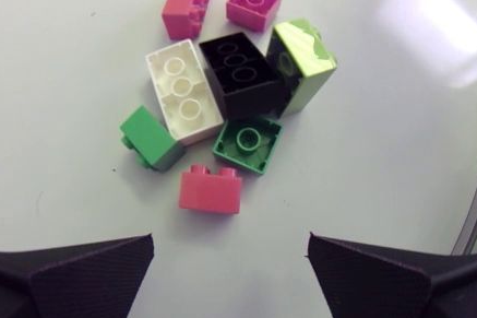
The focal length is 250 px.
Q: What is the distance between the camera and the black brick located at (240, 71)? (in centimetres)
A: The black brick located at (240, 71) is at a depth of 13 cm.
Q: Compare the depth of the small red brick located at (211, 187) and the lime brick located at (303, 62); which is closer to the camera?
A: Of the small red brick located at (211, 187) and the lime brick located at (303, 62), the one in front from the camera's view is the lime brick.
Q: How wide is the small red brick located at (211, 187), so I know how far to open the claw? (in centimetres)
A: To grasp the small red brick located at (211, 187), the gripper must open about 2 cm.
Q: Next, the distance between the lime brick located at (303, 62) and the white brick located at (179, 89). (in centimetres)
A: Measured in 3D, the distance from the lime brick located at (303, 62) to the white brick located at (179, 89) is 8 cm.
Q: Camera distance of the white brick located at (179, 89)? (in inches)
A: From the lens, the white brick located at (179, 89) is about 6 in away.
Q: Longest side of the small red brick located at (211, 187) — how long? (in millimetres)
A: Measured end to end, the small red brick located at (211, 187) is approximately 32 mm.
